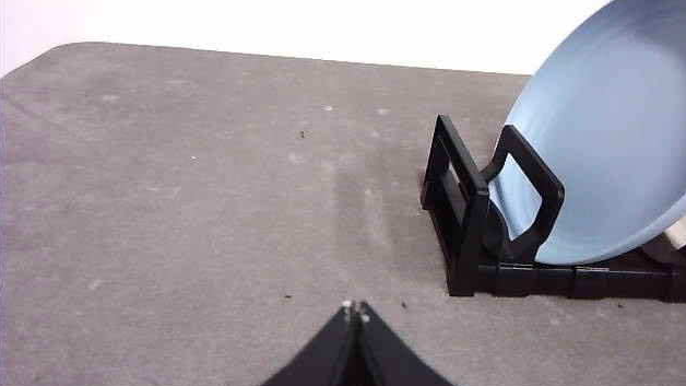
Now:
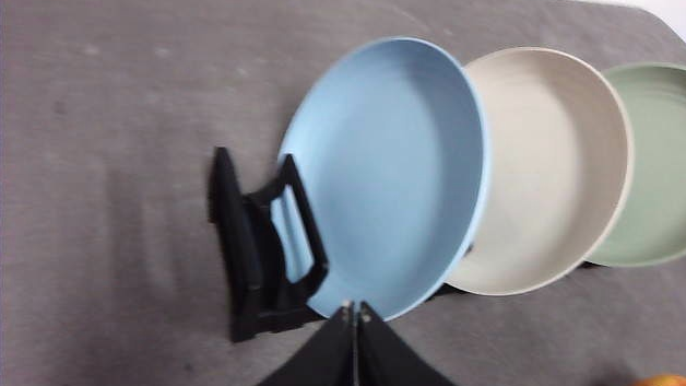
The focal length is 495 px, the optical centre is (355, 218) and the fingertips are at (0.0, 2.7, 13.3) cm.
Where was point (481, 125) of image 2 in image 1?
out of view
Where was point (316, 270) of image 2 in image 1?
[547, 207]
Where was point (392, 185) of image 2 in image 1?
[632, 133]
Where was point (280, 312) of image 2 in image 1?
[502, 266]
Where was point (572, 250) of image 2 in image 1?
out of view
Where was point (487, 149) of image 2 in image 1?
out of view
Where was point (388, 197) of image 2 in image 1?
[628, 146]
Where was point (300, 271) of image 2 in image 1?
[525, 226]
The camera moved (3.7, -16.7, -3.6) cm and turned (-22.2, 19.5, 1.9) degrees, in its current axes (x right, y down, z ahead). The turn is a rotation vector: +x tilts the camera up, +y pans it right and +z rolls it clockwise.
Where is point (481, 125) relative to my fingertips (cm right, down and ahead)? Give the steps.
In image 1: out of view, so can't triangulate
Depth by eye ~ 30.6 cm
Right of the camera = (x - centre x) * depth / focal length = (481 - 355) * 30.6 / 495 = 7.8 cm
Down from the camera = (y - centre y) * depth / focal length = (125 - 218) * 30.6 / 495 = -5.7 cm
From the fingertips = (right, down, depth) - fingertips = (7.8, -5.7, 30.6) - (0.0, 2.7, 13.3) = (7.8, -8.4, 17.3) cm
Would closing now pinch that exact spot? no
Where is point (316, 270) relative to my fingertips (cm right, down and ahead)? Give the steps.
In image 1: (547, 207)
Lens distortion: small
Corrected for the turn = (547, 207) rotated by (22.2, -19.5, -1.9) degrees = (372, 6)
Parallax in y = 6 - 270 = -264 px
Pixels from centre = 6 - 218 = -212 px
Depth = (focal length * move down - pixels from centre * move ahead) / parallax = (495 * (-16.7) - (-212) * (-3.6)) / (-264) = (-8266.5 - 763.2) / (-264) = -9029.7 / (-264) = 34.2 cm
Right of the camera = (x - centre x) * depth / focal length = (316 - 355) * 34.2 / 495 = -2.7 cm
Down from the camera = (y - centre y) * depth / focal length = (270 - 218) * 34.2 / 495 = 3.6 cm
From the fingertips = (right, down, depth) - fingertips = (-2.7, 3.6, 34.2) - (0.0, 2.7, 13.3) = (-2.7, 0.9, 20.9) cm
Would closing now pinch that exact spot? no
